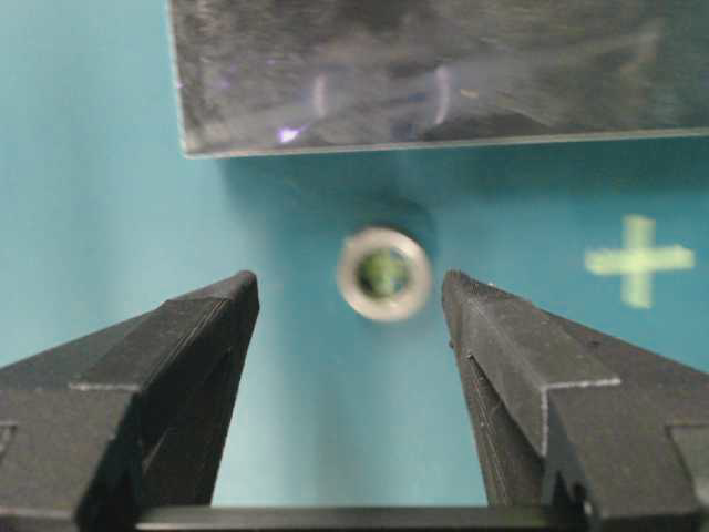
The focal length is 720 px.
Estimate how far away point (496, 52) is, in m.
0.166
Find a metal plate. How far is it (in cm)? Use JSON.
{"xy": [443, 79], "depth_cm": 16.8}
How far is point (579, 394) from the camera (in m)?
0.086
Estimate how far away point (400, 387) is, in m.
0.214
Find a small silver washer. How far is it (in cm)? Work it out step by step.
Location: (383, 273)
Opposite edges: (338, 274), (431, 274)
Apparent size = 431 - 338 = 93 px
Physical size ≈ 2.5 cm
Depth = focal length × physical size / apparent size = 720 × 2.5 / 93 = 19.4 cm
